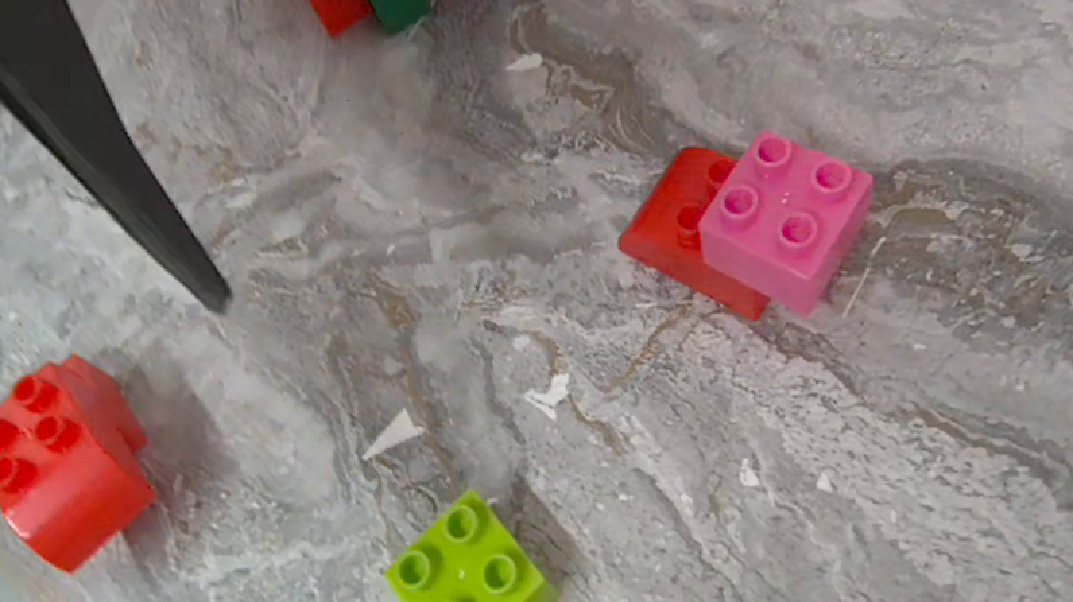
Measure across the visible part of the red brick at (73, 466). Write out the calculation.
True size ≈ 4.9 cm
Edges: (11, 393), (126, 529)
Size in the image = √((126 - 11)² + (529 - 393)²) = 178 px
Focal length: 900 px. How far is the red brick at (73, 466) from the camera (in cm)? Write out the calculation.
Depth = focal length × true size / size in the image = 900 × 4.9 / 178 = 24.8 cm
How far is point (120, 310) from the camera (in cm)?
32.3
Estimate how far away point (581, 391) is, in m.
0.267
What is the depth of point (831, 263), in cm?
22.8
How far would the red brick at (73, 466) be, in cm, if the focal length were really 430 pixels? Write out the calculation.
Depth = focal length × true size / size in the image = 430 × 4.9 / 178 = 11.8 cm
